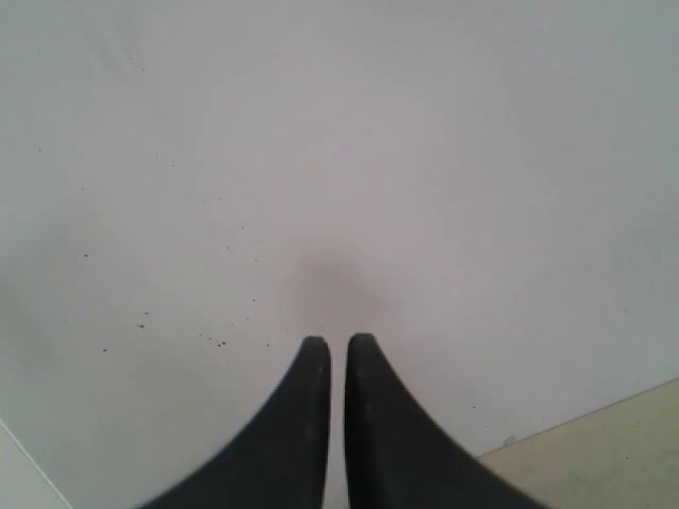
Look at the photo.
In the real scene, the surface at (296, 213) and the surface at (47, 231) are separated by 32.4 cm, point to point.
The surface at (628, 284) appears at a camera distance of 60.6 cm.
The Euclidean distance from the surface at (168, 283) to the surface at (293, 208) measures 19.6 cm.
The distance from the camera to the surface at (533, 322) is 63.5 cm.
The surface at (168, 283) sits 67.2 cm from the camera.
